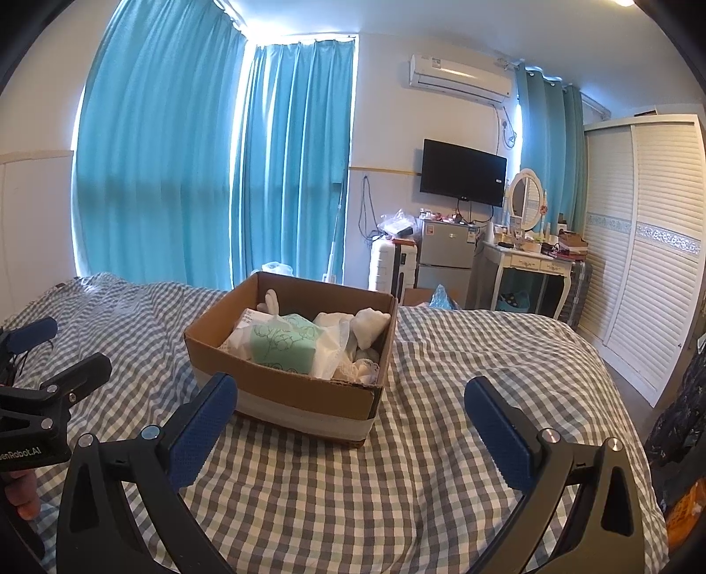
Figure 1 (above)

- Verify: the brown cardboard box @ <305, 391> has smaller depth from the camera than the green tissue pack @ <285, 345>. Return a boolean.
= True
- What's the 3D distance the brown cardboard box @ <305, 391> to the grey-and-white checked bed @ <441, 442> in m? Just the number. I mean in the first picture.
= 0.175
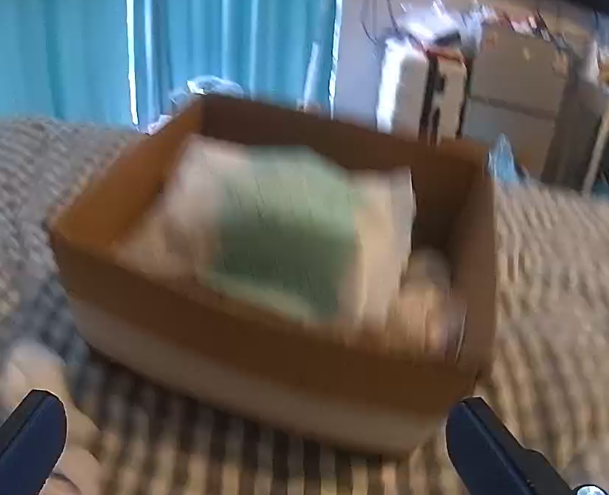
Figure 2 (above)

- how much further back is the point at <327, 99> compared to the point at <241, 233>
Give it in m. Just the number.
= 1.828
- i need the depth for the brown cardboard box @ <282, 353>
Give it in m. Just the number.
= 0.188
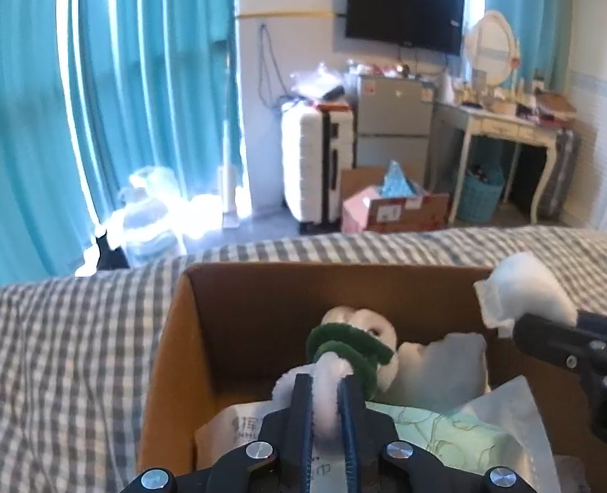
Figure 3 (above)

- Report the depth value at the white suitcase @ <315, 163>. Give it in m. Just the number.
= 1.531
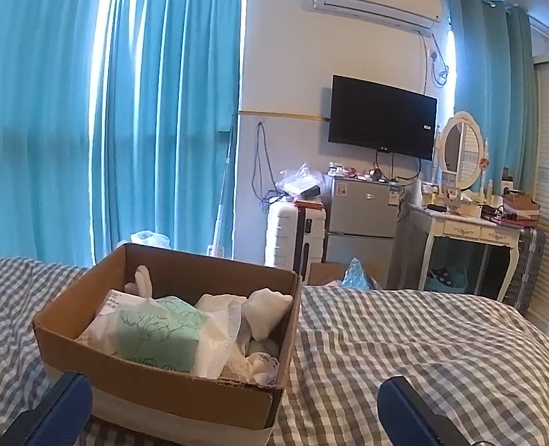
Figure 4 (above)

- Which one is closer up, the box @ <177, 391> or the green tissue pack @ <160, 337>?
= box
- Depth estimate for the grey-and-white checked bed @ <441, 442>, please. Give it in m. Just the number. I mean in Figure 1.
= 0.276
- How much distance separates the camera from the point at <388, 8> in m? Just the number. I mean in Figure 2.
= 1.749
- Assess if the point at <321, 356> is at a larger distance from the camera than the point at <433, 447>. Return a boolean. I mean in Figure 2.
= False
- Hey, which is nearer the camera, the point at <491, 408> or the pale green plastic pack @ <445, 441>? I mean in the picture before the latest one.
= pale green plastic pack @ <445, 441>
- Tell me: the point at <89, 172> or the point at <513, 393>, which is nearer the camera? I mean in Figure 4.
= point at <513, 393>
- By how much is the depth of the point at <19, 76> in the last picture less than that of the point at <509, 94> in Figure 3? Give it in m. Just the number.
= 0.588
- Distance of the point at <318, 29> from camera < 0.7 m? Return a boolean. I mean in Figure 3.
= False
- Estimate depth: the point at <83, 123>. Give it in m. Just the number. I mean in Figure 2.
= 0.517
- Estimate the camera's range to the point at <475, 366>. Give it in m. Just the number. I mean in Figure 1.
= 0.393
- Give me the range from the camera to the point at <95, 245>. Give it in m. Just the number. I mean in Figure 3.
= 1.528
